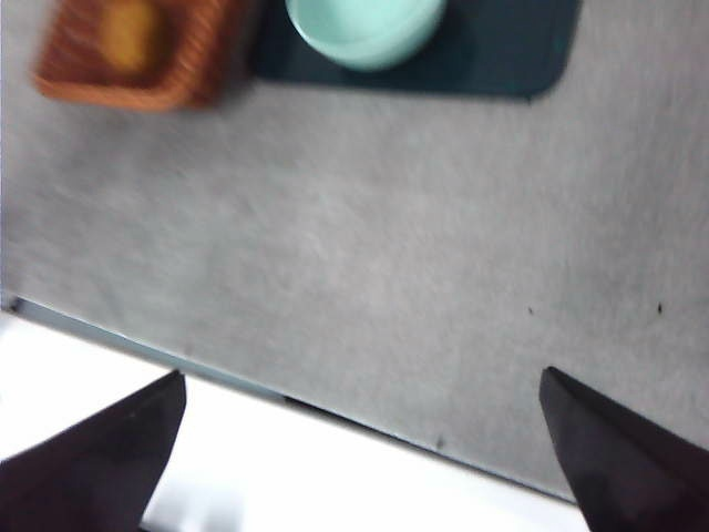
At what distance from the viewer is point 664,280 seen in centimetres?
30.8

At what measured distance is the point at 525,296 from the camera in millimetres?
335

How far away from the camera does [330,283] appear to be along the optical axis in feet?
1.26

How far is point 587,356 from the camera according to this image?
0.32m

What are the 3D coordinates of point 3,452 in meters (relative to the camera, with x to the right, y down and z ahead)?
(-0.341, 0.179, 0.472)

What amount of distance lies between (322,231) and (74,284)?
25.9 centimetres

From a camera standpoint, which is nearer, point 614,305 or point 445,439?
point 614,305

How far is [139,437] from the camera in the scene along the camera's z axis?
0.10 m

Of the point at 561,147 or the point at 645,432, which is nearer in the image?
the point at 645,432

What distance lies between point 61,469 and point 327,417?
0.31 metres

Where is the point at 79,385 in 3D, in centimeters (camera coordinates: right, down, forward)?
(-25.8, 10.9, 45.6)

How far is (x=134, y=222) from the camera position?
464 millimetres

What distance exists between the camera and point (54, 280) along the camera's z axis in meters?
0.49

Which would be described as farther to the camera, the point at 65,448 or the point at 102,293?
the point at 102,293

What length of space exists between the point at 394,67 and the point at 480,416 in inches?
10.63

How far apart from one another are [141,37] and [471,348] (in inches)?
14.79

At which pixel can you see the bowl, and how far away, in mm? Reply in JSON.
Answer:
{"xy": [366, 27], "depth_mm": 407}

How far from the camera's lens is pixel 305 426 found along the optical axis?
376mm
